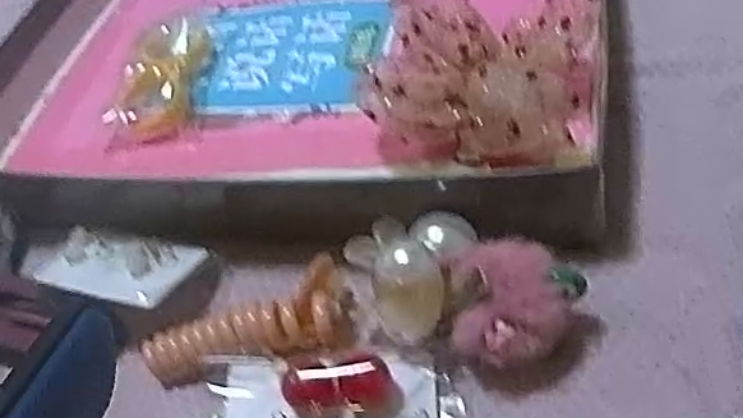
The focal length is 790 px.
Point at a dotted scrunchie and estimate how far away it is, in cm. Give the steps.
Position in the image: (483, 76)
Edge pixels: (368, 76), (600, 77)
Apparent size = √((600 - 368)² + (77 - 76)²) = 232 px
Physical size ≈ 9.5 cm
Distance from the camera = focal length · physical size / apparent size = 790 · 9.5 / 232 = 32.3 cm
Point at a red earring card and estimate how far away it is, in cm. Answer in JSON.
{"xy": [336, 408], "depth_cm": 23.3}
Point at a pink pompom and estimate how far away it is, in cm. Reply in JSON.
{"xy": [508, 312], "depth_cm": 22.7}
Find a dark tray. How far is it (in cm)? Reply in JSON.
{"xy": [310, 197], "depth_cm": 27.5}
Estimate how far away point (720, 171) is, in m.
0.285
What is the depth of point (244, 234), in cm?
29.4
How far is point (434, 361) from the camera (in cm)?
24.7
